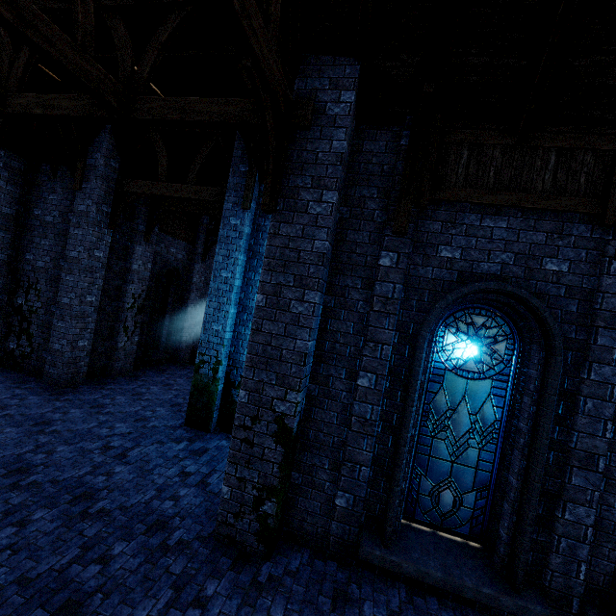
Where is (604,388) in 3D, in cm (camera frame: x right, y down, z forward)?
(403, 109, 418)

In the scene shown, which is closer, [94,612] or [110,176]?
[94,612]

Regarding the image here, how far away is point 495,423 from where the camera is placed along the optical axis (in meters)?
4.87

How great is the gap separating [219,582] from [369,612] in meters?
2.06

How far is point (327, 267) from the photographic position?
5.02 metres

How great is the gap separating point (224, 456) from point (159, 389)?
16.7 ft

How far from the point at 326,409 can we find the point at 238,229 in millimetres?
5621

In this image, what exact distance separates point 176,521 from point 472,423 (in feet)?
16.8

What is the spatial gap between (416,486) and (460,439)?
1.08m

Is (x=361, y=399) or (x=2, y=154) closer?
(x=361, y=399)

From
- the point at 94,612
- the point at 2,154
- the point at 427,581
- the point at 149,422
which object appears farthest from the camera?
the point at 2,154

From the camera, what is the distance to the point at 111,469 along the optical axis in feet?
20.3

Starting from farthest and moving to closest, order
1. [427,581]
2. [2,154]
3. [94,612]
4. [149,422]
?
[2,154] > [149,422] > [427,581] > [94,612]

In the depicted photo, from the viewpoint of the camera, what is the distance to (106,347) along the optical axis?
37.3 feet

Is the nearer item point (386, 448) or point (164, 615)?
point (164, 615)

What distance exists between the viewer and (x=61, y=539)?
14.5 feet

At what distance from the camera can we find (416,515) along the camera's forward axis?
5.07 metres

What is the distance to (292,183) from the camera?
4.83 m

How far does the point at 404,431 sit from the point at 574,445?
226 cm

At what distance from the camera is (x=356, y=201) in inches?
201

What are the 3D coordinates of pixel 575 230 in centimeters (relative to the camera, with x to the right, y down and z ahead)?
(381, -110, 439)

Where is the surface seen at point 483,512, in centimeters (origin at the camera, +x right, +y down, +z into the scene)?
(277, 322, 486)

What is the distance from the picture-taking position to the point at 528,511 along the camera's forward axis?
416 cm
